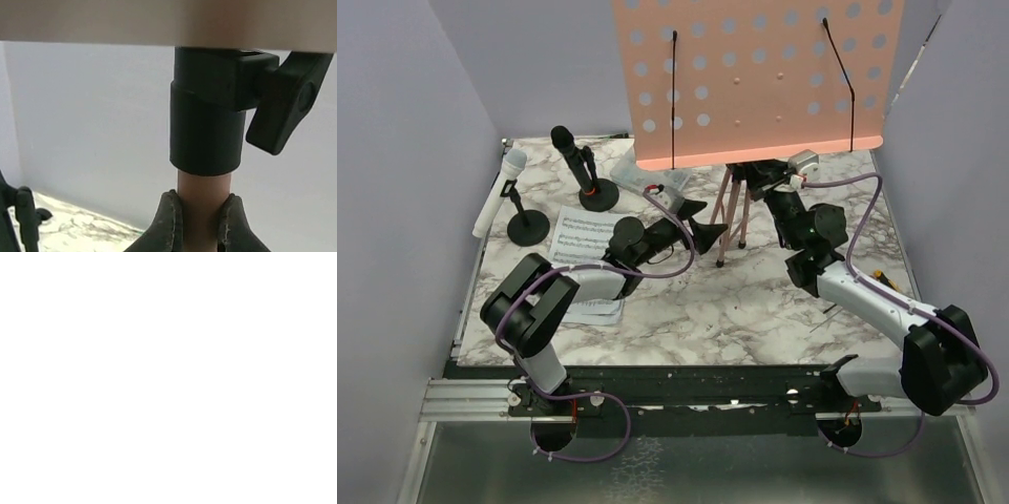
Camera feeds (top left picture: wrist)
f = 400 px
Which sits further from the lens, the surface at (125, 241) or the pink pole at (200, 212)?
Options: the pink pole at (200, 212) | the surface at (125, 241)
the surface at (125, 241)
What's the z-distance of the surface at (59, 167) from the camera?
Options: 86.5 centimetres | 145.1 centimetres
86.5 centimetres
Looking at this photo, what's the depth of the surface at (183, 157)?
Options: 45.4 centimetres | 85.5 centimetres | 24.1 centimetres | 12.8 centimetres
12.8 centimetres
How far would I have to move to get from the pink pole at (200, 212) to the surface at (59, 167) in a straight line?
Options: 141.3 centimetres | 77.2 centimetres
77.2 centimetres
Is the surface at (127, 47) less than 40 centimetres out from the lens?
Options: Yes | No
No
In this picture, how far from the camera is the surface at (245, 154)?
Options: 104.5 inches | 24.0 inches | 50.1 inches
24.0 inches
